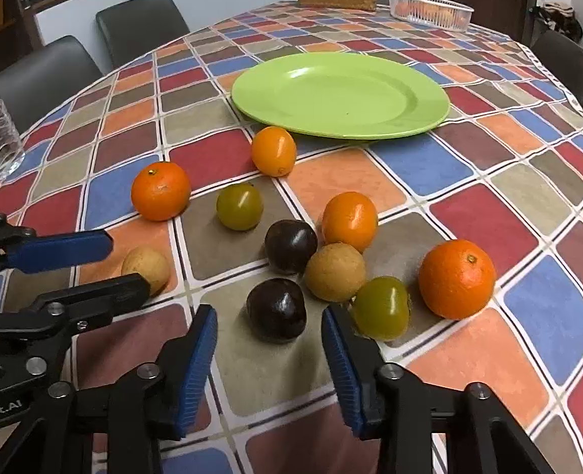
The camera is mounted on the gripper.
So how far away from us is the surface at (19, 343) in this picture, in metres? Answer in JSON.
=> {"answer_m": 0.07}
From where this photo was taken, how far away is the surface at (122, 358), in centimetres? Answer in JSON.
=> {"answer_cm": 13}
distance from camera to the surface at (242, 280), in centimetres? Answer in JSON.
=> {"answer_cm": 16}
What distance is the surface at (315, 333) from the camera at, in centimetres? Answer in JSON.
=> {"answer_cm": 14}
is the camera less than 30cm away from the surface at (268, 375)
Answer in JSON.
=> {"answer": true}
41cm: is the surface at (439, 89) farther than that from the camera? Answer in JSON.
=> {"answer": false}
